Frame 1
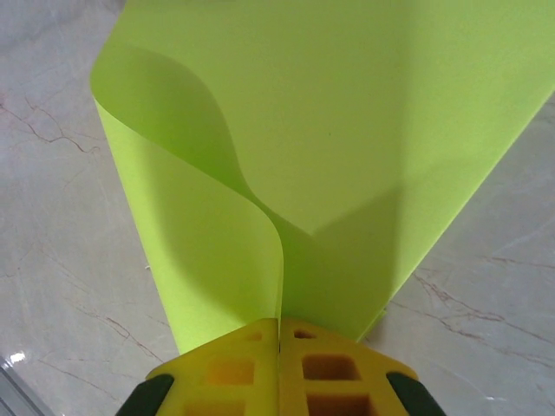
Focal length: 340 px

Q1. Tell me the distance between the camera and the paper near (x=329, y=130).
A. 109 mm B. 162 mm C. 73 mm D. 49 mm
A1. C. 73 mm

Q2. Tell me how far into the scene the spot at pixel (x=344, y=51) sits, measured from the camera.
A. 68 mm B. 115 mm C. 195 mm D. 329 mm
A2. A. 68 mm

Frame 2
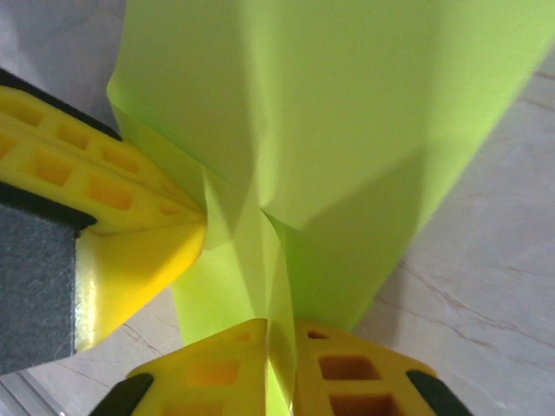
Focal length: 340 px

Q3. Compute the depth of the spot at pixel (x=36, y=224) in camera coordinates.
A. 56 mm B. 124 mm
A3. A. 56 mm

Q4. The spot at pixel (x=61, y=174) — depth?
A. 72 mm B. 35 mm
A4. A. 72 mm

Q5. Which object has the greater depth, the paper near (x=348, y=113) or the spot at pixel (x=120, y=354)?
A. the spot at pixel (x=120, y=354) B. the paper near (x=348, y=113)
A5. A. the spot at pixel (x=120, y=354)

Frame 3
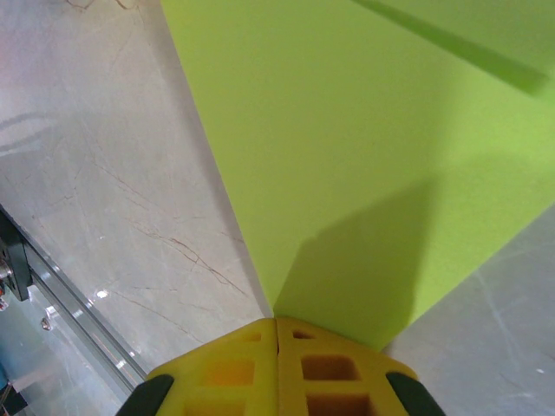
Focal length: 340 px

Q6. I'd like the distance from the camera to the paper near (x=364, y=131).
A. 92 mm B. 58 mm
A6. B. 58 mm

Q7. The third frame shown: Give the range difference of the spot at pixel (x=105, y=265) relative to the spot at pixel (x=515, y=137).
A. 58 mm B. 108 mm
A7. B. 108 mm

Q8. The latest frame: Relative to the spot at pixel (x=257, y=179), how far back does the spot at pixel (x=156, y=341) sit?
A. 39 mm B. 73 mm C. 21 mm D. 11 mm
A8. B. 73 mm

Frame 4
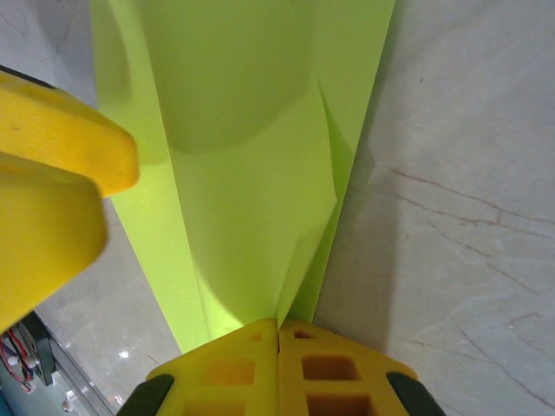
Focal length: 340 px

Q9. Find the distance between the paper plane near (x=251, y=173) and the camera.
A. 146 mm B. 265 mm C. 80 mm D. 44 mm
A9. C. 80 mm

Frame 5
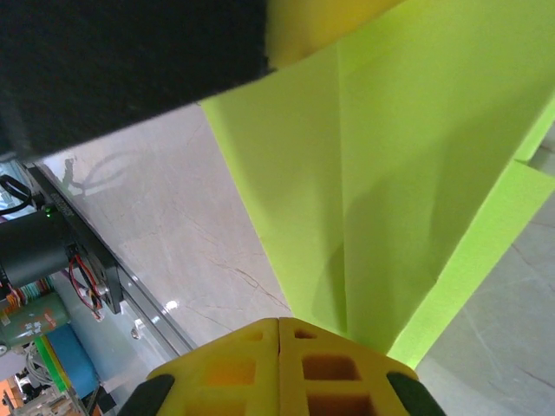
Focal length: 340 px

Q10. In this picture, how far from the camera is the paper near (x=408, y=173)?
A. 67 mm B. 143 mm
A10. A. 67 mm

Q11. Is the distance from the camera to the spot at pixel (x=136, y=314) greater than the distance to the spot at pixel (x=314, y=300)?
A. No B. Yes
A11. B. Yes

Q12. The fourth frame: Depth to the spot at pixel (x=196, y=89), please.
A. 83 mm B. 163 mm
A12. A. 83 mm

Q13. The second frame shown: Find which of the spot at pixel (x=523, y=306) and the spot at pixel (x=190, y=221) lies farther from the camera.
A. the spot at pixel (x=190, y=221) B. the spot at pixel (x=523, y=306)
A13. A. the spot at pixel (x=190, y=221)

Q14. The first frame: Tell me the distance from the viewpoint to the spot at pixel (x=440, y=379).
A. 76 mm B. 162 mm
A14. A. 76 mm

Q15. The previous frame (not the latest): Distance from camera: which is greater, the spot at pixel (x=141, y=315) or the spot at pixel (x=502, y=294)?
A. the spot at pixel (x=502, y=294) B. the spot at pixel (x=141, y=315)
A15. B. the spot at pixel (x=141, y=315)

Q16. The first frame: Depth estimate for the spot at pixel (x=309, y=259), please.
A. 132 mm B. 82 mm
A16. B. 82 mm

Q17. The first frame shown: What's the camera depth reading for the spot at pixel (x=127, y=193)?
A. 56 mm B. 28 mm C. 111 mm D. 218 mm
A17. C. 111 mm

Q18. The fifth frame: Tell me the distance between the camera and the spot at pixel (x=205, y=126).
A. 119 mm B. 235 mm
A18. A. 119 mm

